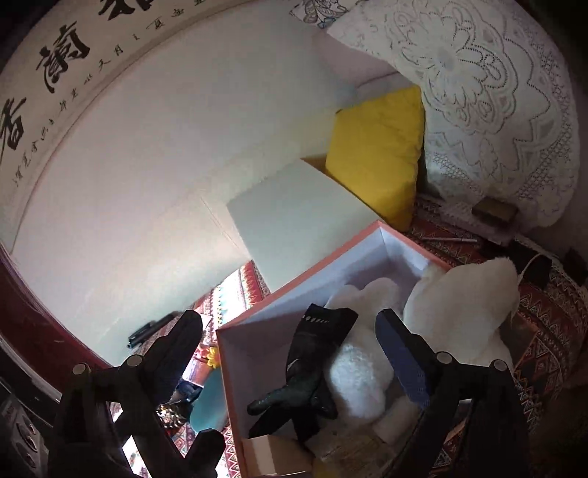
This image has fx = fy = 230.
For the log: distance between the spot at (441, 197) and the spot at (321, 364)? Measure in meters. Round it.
Approx. 0.53m.
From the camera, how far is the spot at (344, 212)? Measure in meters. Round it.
Approx. 0.55m.
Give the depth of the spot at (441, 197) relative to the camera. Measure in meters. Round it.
Approx. 0.50m.
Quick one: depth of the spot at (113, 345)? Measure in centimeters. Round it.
Approx. 80cm.
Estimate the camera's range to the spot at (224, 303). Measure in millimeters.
Approx. 659mm.
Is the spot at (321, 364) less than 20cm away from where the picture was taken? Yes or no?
No.
